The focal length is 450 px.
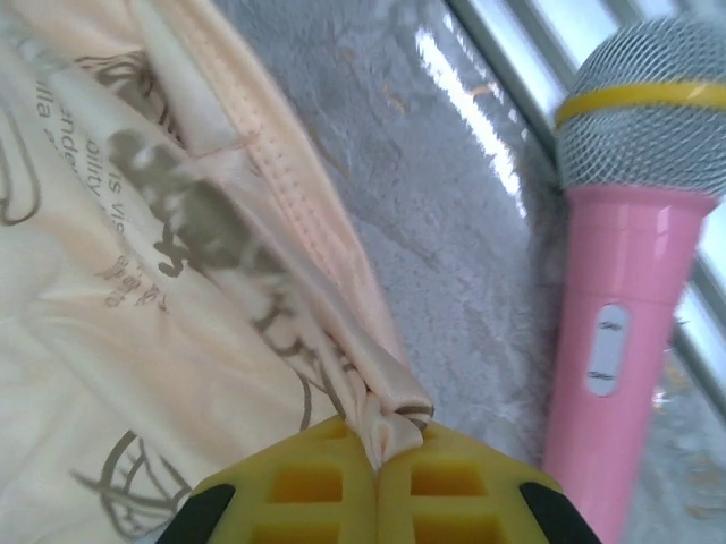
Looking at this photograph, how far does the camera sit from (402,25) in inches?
6.31

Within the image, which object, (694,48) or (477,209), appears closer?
(694,48)

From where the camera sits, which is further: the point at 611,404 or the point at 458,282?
the point at 458,282

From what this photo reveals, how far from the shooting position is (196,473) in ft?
0.479

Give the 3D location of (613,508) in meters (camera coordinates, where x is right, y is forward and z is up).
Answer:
(0.071, 0.127, -0.068)

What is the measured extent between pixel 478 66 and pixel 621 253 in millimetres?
84

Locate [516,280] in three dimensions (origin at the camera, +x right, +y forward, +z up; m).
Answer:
(0.051, 0.154, -0.003)

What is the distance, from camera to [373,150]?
6.30 inches

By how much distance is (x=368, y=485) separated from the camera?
0.207ft

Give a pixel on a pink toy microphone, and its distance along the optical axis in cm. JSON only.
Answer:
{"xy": [618, 295], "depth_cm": 11.8}

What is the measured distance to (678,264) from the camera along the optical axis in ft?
0.377

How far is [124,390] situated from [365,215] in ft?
0.334

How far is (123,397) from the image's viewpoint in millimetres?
149

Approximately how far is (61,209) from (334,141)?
0.315 feet

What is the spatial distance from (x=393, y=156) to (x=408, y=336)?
6.4cm

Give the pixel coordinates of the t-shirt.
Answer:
(171,285)

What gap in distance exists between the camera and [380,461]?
6.9cm

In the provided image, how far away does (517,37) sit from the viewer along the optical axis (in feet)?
0.512

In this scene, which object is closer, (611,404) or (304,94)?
(611,404)
